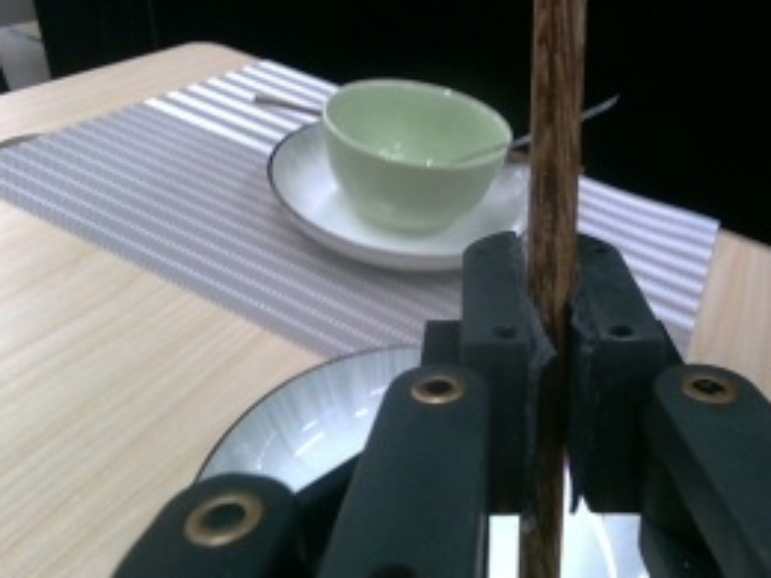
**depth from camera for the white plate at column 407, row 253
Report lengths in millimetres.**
About 373 mm

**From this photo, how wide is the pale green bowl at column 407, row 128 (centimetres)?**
About 10.3 cm

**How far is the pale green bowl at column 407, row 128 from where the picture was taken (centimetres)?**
About 45.8 cm

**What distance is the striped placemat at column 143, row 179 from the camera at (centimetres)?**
About 42.3 cm

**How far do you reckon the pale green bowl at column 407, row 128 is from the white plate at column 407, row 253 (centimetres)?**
About 12.2 cm

